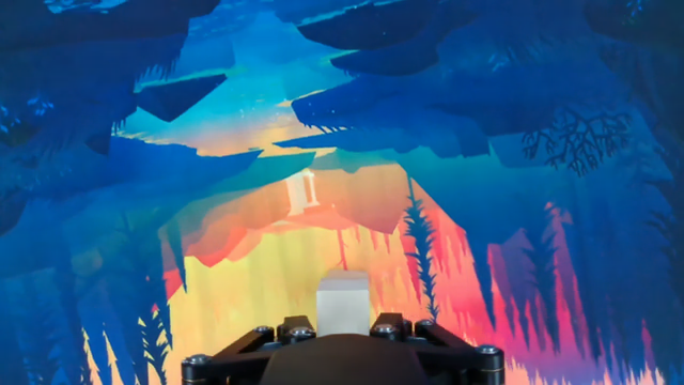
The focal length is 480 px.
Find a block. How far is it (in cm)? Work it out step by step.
Position in the image: (343, 294)
Endpoints: (316, 303), (370, 303)
Size in the image = 370 - 316 = 54 px
Actual size ≈ 3.0 cm
Distance = focal length * actual size / size in the image = 480 * 3.0 / 54 = 26.7 cm
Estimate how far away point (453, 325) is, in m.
0.359
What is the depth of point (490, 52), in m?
0.349
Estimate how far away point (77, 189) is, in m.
0.356
